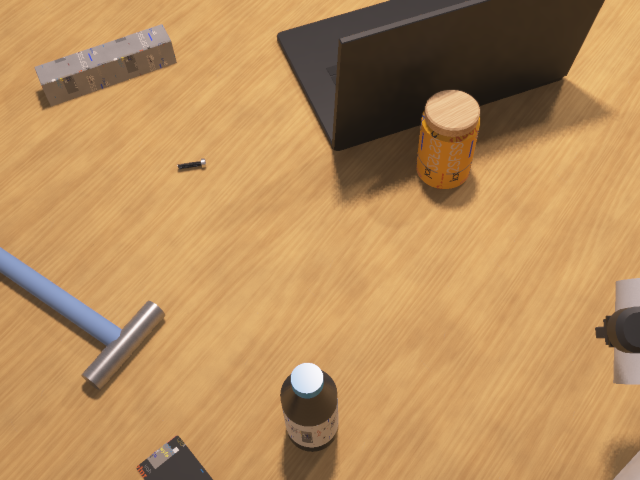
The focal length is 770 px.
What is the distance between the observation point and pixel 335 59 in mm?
1108

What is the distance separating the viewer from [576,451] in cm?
80.5

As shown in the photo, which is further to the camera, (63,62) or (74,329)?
(63,62)

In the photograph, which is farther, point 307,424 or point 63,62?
point 63,62

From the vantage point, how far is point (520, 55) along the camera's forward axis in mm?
986

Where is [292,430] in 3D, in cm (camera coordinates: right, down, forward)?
(-2.8, 19.1, 77.7)

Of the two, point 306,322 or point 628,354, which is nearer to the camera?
point 628,354

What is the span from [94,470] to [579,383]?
52.8cm

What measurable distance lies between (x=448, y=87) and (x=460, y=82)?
0.055ft

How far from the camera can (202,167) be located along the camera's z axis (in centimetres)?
101.8

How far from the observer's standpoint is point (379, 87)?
92.9 centimetres

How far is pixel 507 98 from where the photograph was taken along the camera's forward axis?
1073 mm

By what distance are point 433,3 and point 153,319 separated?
25.21 inches

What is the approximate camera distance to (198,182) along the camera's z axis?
3.317ft

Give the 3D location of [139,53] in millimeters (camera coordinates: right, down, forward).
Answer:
(-254, -262, 1087)

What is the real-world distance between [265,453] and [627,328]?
1.381 feet

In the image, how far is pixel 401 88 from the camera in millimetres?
950
